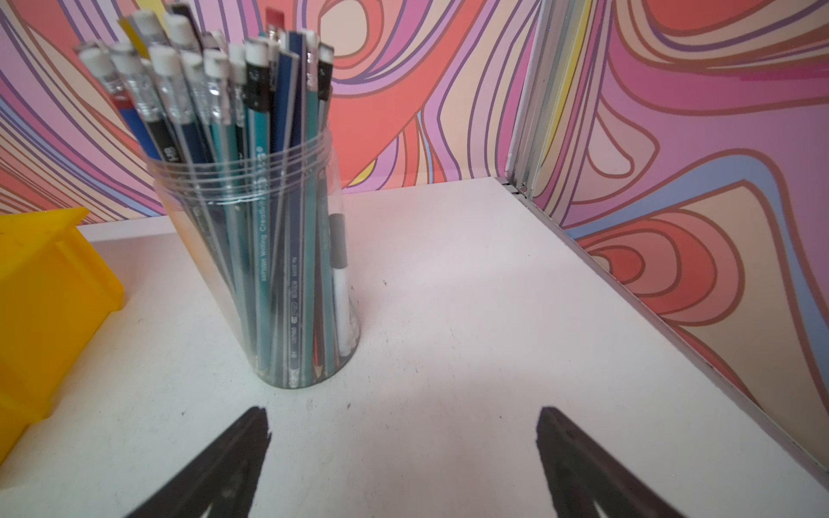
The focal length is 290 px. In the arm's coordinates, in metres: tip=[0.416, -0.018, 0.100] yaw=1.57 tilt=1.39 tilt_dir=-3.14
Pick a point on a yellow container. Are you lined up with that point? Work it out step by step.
Yellow container: pixel (61, 290)
Spot straight below the gripper: (398, 515)
Offset right in the picture ≈ -0.243 m
Offset up in the picture ≈ 0.114 m
Picture right, in the arm's axes = (cos(yaw), sin(yaw)) = (cos(1.57), sin(1.57)) = (0.001, 1.000)
Picture up, in the arm's axes = (-sin(yaw), cos(yaw)) = (-1.000, 0.001)
Move = offset right × picture right + offset up × picture up = -0.243 × (0.001, 1.000) + 0.114 × (-1.000, 0.001) = (-0.114, -0.243) m
Target = tip + move = (0.416, -0.018) + (-0.114, -0.243) = (0.302, -0.261) m
Distance to move = √((-0.114)² + (-0.243)²) = 0.268 m
Lined up (within 0.02 m)? 0.268 ≥ 0.02, so no
